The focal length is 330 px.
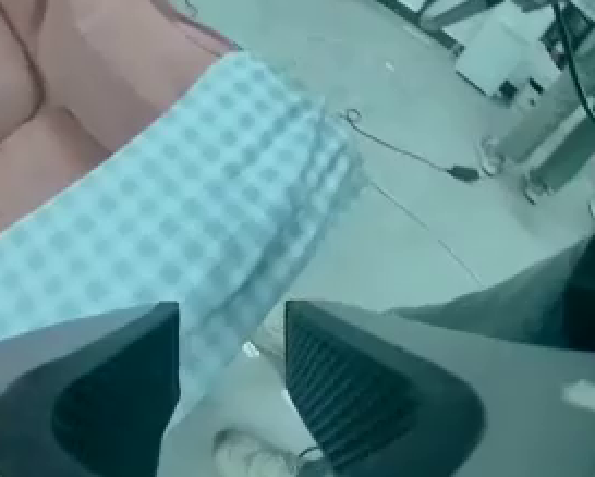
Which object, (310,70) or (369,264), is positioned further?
(310,70)

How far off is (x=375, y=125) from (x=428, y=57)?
1027 mm

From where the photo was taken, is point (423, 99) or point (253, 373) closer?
point (253, 373)

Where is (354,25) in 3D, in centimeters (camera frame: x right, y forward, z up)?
(40.6, 177.4, 128.5)

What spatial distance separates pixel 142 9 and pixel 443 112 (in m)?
1.737

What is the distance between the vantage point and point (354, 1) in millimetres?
1975

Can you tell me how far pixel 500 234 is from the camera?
1361mm

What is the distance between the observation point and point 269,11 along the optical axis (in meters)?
1.505

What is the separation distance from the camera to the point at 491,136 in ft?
5.673

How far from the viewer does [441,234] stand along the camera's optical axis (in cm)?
122.0

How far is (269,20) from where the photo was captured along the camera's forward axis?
1.461m

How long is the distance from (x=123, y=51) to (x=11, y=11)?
7.90 inches

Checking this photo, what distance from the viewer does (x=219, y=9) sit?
1.345 m

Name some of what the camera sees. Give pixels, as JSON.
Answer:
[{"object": "garment", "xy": [158, 229]}]

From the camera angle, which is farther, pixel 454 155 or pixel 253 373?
pixel 454 155

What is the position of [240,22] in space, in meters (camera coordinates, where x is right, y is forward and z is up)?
(-0.247, 1.361, 1.047)

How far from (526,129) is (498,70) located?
0.871 meters

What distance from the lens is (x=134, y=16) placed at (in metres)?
0.252
